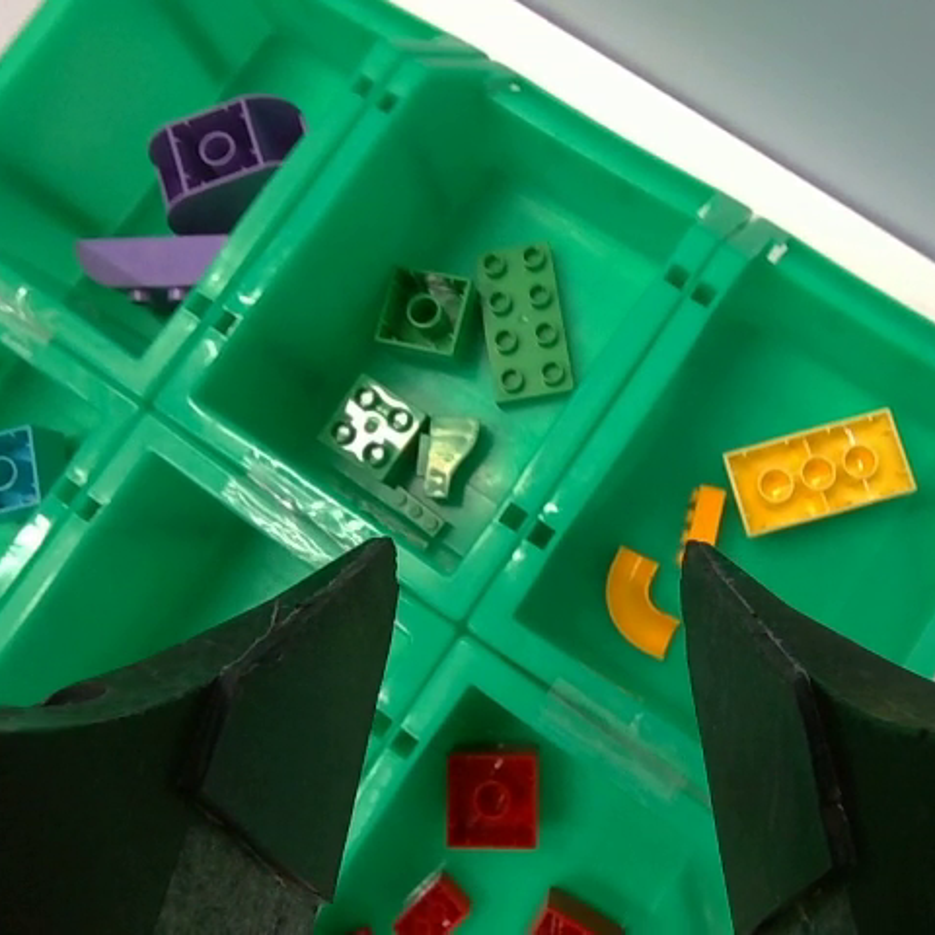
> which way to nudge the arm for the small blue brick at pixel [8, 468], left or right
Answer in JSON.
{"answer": "left"}
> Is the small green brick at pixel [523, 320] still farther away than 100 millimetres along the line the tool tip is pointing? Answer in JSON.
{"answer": true}
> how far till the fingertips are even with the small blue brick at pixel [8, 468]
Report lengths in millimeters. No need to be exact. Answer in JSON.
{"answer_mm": 107}
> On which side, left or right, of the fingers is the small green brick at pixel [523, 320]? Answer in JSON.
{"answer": "left"}
